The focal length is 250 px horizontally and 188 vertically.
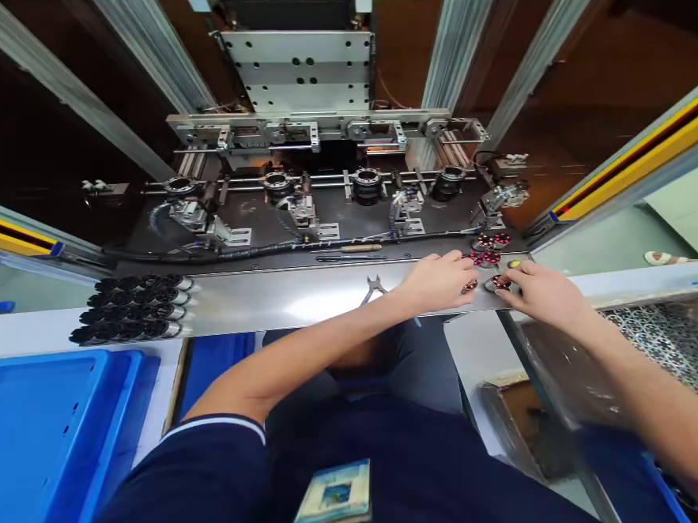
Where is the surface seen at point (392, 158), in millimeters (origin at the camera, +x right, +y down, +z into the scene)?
(303, -927, 1705)

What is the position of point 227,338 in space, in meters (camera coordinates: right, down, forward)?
(-0.467, 0.396, 0.992)

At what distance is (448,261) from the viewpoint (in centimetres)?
36.6

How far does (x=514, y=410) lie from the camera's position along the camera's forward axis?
0.803 m

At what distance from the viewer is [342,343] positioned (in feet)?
1.041

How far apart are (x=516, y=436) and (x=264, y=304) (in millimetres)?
1114

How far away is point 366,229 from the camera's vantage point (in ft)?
1.772

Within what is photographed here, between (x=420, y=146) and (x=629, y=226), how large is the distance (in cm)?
165.5

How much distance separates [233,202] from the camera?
60.7cm

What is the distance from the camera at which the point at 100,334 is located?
446mm

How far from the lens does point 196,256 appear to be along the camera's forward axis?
0.492 meters

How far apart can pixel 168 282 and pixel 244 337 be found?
24.45 inches

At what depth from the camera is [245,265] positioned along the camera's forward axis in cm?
51.0

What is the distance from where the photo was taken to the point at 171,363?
0.562 m

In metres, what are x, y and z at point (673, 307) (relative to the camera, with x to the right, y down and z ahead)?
(0.753, 0.140, 0.489)
